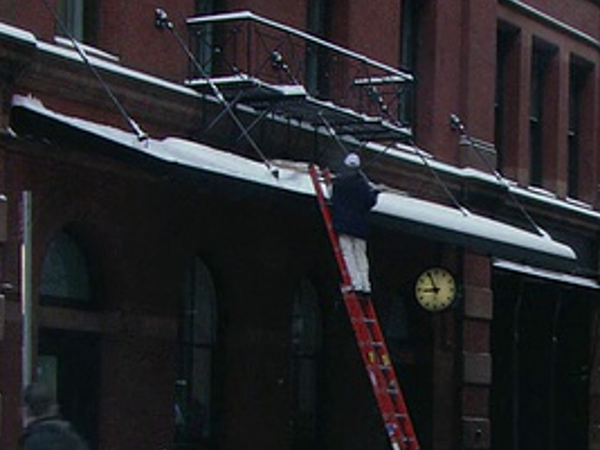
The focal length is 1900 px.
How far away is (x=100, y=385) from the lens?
21.4m

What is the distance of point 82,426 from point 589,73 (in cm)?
1698

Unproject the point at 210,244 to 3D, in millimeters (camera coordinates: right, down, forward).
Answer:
(-1111, 237, 23560)

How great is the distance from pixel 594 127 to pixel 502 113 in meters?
3.72

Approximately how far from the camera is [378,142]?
2627 cm

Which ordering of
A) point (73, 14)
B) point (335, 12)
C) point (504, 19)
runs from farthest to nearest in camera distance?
point (504, 19)
point (335, 12)
point (73, 14)

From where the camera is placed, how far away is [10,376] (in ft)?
65.0

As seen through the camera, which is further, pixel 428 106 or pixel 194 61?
pixel 428 106

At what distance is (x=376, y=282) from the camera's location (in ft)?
91.0

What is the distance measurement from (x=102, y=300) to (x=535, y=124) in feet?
46.3

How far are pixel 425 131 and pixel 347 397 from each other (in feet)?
15.0

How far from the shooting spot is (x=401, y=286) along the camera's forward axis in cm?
2851

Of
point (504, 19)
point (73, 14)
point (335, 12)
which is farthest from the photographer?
point (504, 19)

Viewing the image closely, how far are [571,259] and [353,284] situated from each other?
22.6 ft

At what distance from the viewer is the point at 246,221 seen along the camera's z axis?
80.0ft

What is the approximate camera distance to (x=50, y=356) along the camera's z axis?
21096 millimetres

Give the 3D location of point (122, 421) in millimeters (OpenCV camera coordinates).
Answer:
(-2025, 2243, 21692)

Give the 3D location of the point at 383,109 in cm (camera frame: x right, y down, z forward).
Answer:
(113, -157, 2599)

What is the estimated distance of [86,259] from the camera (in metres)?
21.7

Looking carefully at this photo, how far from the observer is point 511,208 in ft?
103

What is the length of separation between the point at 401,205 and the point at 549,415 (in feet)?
38.5

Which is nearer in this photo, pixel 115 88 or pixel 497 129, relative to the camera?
pixel 115 88

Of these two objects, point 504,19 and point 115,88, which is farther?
point 504,19
